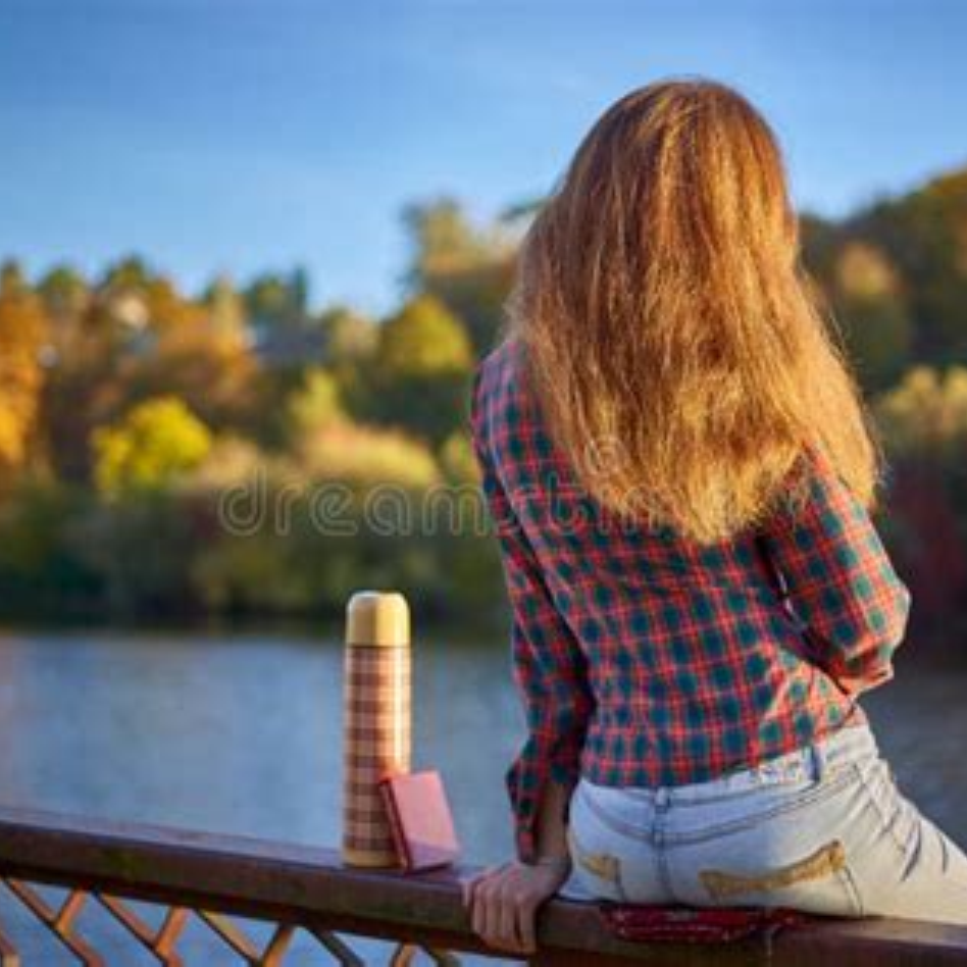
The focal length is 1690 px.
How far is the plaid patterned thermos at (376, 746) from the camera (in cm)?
183.2
